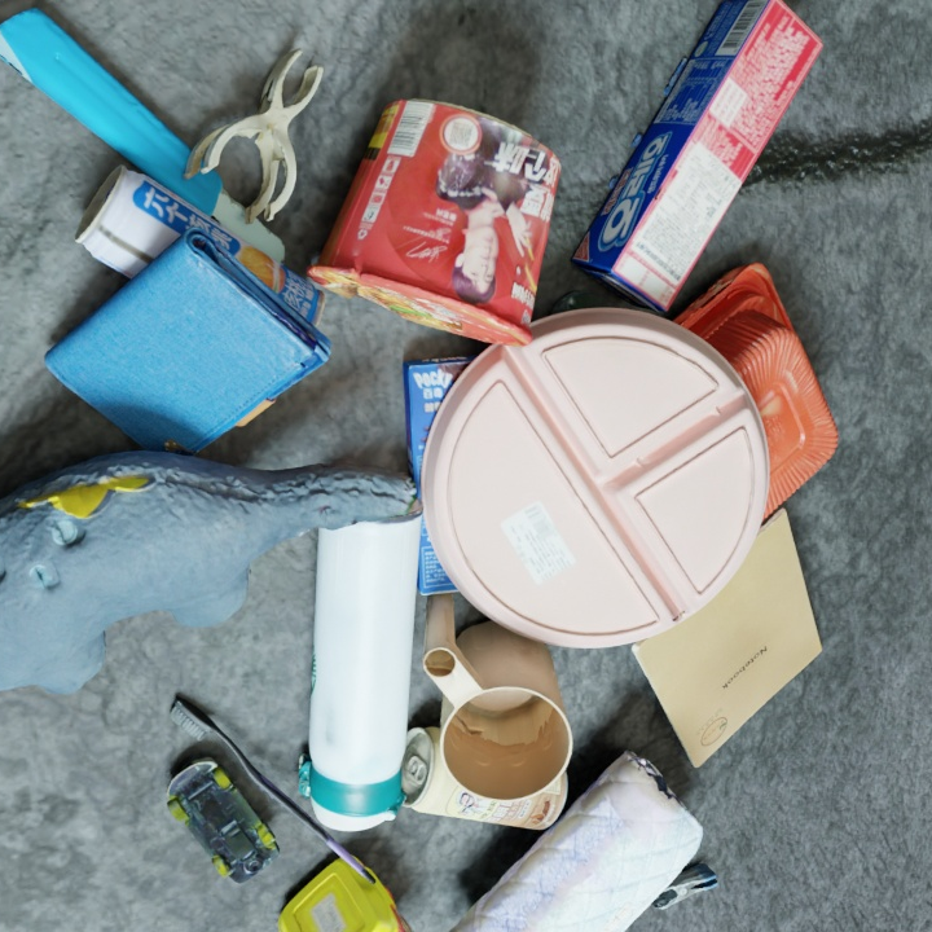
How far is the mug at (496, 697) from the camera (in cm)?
78.8
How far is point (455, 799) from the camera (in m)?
0.81
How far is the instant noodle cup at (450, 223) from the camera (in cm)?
68.9
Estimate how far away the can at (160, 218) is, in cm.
67.4
